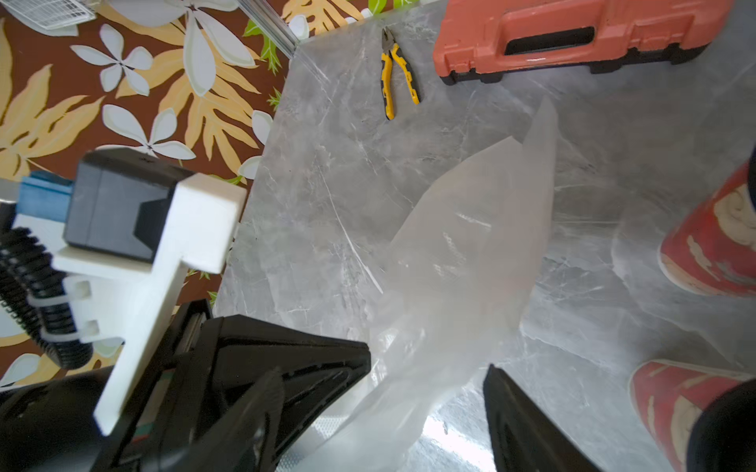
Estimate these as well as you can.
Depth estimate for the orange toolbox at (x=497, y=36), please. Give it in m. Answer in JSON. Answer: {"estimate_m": 0.314}
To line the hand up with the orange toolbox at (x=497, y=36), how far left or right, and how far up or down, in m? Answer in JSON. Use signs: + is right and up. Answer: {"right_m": 0.140, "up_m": 0.145}
